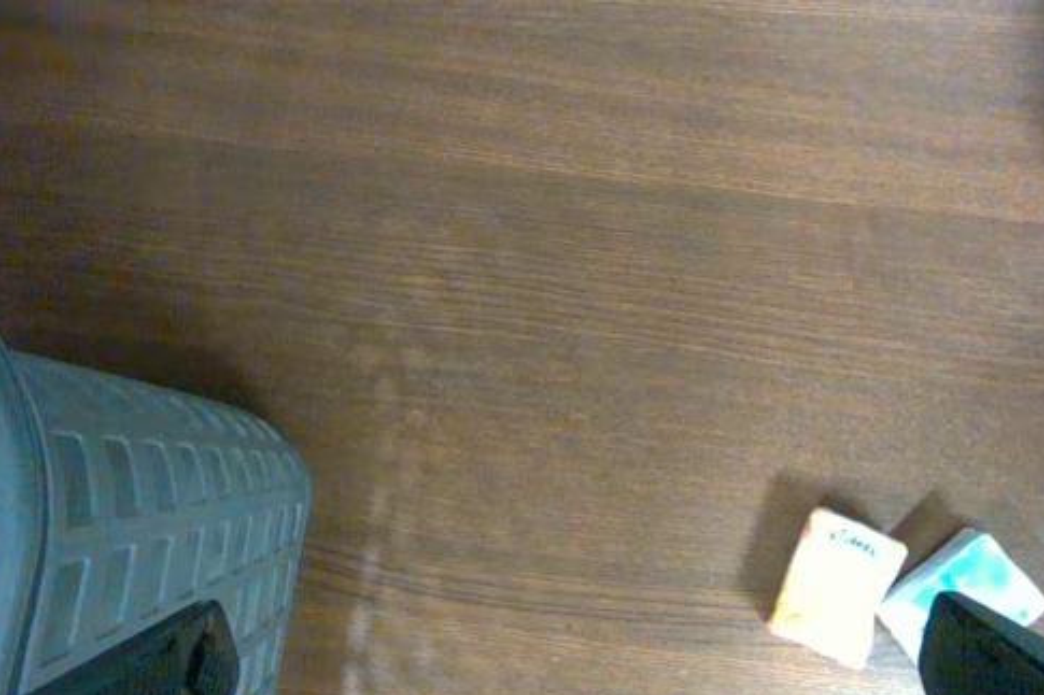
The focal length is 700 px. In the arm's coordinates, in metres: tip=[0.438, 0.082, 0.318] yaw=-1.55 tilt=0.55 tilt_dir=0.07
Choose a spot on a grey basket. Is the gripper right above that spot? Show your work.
Grey basket: at (123, 487)
Spot straight below the gripper: (600, 496)
Offset right in the picture ~ -0.154 m
Offset up in the picture ~ 0.012 m
Picture right, in the arm's axes = (cos(yaw), sin(yaw)) = (cos(-1.55), sin(-1.55)) = (0.021, -1.000)
Picture up, in the arm's axes = (-sin(yaw), cos(yaw)) = (1.000, 0.021)
Move = offset right * picture right + offset up * picture up = -0.154 * (0.021, -1.000) + 0.012 * (1.000, 0.021) = (0.009, 0.154) m
New position = tip + move = (0.438, 0.082) + (0.009, 0.154) = (0.447, 0.236) m
Distance to move = sqrt(0.009**2 + 0.154**2) = 0.154 m
Lined up (within 0.02 m)? 0.154 >= 0.02, so no
